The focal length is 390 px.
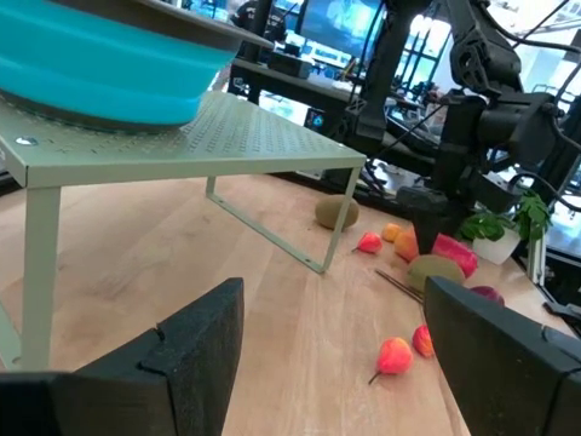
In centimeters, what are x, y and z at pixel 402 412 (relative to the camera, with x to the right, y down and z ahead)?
(9.0, 15.7, 31.1)

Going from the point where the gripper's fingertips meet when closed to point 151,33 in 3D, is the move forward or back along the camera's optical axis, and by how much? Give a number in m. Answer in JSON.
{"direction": "forward", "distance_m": 0.099}

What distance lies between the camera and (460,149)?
499 millimetres

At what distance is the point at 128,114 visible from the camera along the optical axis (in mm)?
242

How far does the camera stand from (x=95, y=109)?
231 millimetres

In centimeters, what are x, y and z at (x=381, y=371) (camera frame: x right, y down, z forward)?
(8.0, 13.4, 34.0)

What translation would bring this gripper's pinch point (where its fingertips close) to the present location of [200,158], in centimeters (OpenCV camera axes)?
(-7.1, -6.0, 14.9)

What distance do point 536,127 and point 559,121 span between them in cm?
32.2

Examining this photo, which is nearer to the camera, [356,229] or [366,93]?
[356,229]

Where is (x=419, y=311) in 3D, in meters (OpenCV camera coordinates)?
(0.154, 0.112, 0.463)

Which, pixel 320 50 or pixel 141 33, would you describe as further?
pixel 320 50

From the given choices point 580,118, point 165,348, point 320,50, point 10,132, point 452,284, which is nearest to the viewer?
point 165,348

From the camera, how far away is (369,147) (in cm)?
72.9

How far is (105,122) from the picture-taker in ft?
0.80

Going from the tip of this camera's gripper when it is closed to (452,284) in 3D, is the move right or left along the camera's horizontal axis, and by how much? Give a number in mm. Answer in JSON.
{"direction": "right", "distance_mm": 30}

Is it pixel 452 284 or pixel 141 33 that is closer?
pixel 452 284

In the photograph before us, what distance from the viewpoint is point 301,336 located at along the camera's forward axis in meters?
0.36

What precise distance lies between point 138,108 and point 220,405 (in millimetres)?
206

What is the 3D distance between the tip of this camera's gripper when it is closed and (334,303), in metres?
0.33

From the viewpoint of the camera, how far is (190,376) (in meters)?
0.07

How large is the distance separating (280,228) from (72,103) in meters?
0.36

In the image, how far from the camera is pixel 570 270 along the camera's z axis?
0.74 m

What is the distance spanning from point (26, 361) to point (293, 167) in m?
0.23

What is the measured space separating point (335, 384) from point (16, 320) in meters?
0.25

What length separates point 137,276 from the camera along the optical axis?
37.3 cm

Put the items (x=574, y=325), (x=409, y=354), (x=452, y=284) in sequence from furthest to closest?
(x=574, y=325) → (x=409, y=354) → (x=452, y=284)

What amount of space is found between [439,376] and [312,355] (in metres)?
0.13
